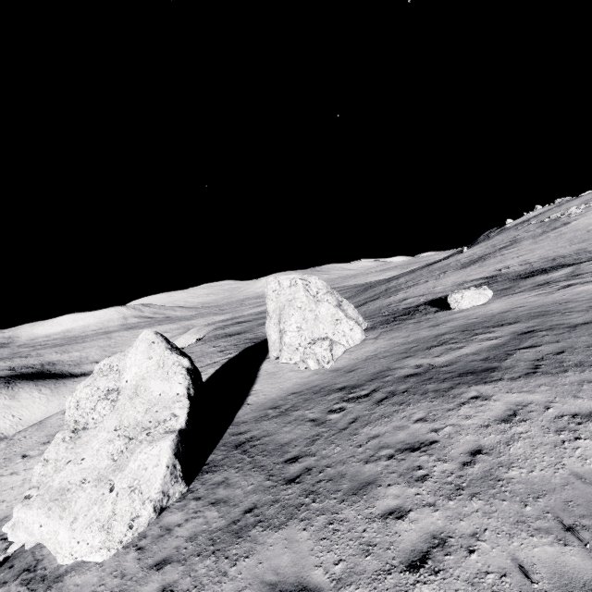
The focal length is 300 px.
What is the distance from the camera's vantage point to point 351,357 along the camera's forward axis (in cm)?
1764

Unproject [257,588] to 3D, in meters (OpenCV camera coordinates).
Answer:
(-0.74, 5.67, 5.73)

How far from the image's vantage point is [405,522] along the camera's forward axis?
582 cm

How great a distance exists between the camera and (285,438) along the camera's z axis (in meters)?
11.0

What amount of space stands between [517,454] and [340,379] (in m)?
8.77

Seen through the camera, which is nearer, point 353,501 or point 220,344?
point 353,501

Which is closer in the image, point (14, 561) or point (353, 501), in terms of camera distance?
point (353, 501)

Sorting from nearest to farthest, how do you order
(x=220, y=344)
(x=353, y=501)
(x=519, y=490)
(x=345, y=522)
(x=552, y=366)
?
(x=519, y=490)
(x=345, y=522)
(x=353, y=501)
(x=552, y=366)
(x=220, y=344)

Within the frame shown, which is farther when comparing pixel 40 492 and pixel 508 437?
pixel 40 492

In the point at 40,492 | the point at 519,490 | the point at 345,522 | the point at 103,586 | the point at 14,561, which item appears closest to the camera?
the point at 519,490

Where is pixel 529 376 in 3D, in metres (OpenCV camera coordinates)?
(6.84, 2.34, 8.66)

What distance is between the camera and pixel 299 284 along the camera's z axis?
1981 centimetres

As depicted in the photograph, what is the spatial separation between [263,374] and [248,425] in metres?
7.15

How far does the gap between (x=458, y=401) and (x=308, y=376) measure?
9769 millimetres

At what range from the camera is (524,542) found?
469 cm

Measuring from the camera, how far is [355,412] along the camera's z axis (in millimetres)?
10789

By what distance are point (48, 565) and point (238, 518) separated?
269 inches

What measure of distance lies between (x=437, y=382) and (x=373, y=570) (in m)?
6.44

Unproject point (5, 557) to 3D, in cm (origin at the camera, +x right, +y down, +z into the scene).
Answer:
(-1090, 979, 1109)

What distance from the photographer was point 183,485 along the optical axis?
9.98 meters

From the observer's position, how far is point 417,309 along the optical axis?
24234mm

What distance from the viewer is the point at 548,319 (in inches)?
509

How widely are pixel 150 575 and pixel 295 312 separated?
12887mm
